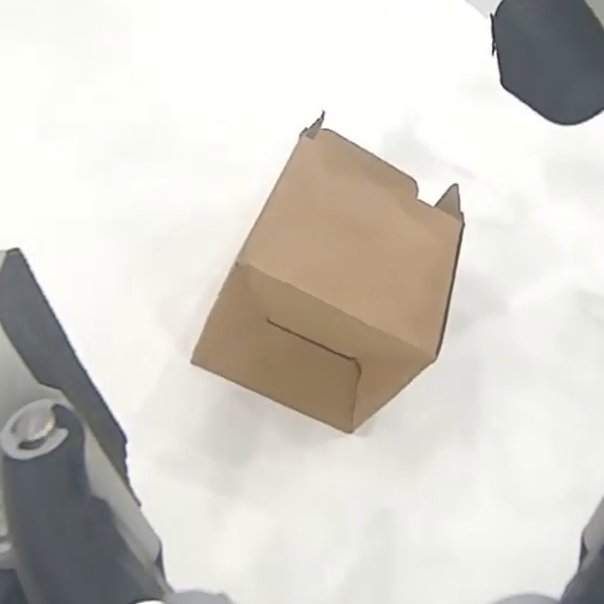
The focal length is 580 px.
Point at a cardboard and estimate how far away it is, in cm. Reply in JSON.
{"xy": [329, 311], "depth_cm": 20.6}
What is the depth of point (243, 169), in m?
0.332
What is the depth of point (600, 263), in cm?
43.9
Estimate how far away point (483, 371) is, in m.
0.322
